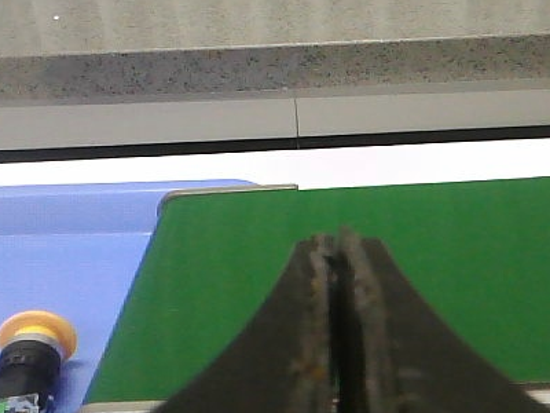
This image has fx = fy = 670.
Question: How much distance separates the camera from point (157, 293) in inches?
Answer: 12.7 in

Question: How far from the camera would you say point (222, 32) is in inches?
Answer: 22.3 in

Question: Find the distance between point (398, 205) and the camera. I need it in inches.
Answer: 14.2 in

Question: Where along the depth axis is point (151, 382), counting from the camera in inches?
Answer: 10.9 in

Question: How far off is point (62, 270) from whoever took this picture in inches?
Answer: 17.8 in

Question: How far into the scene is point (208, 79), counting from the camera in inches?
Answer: 21.7 in

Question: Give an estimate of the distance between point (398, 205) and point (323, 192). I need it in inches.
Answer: 1.7 in

